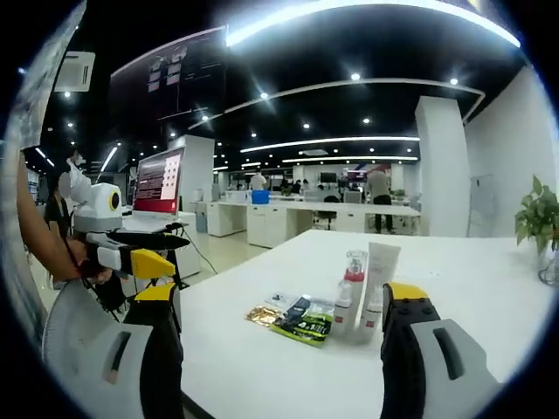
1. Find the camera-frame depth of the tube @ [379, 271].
268 mm
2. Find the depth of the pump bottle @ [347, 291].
271 mm
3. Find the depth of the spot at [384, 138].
4331 mm
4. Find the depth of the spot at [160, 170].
550 mm
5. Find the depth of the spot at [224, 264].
2263 mm
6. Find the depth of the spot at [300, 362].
220 mm
